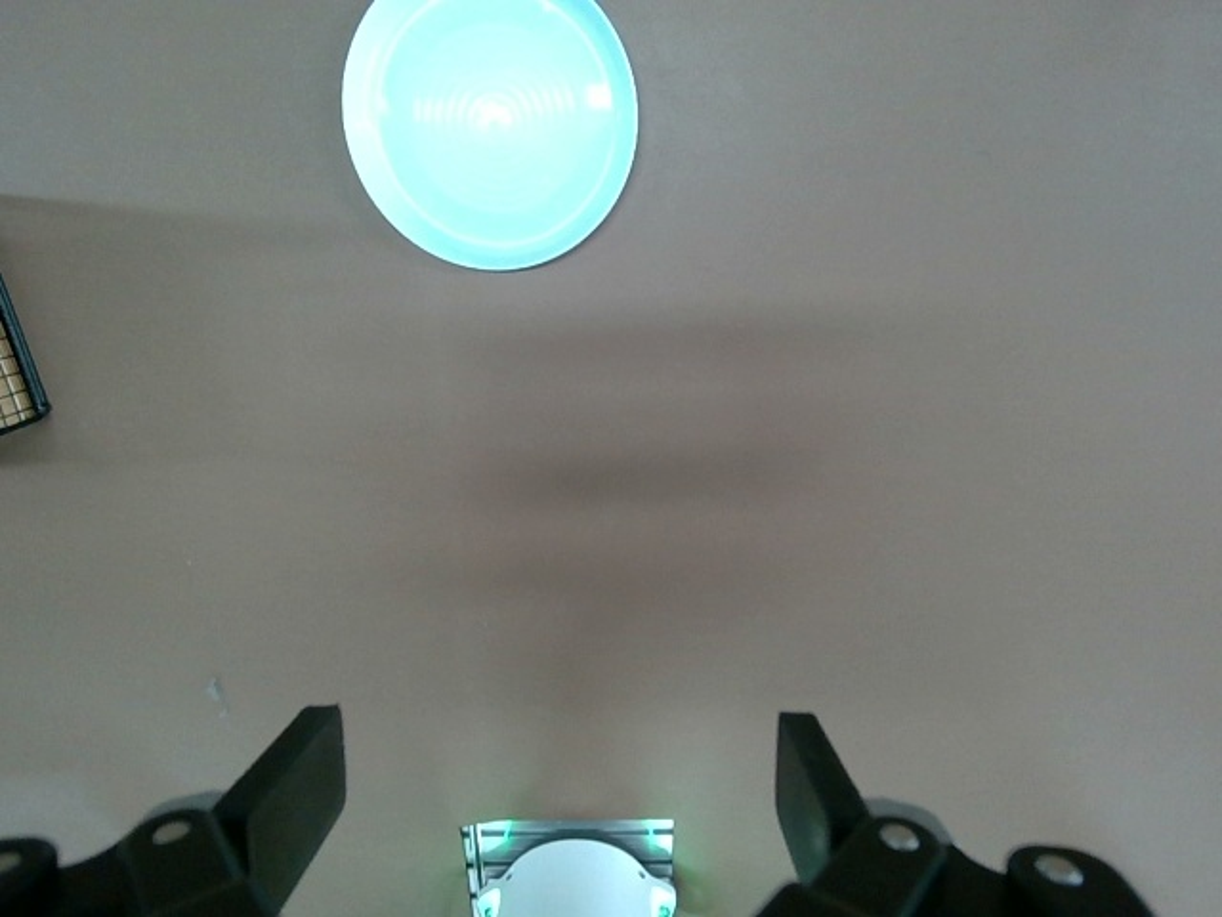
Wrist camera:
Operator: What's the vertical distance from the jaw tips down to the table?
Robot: 0.394 m.
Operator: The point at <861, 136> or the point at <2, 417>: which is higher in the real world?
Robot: The point at <2, 417>.
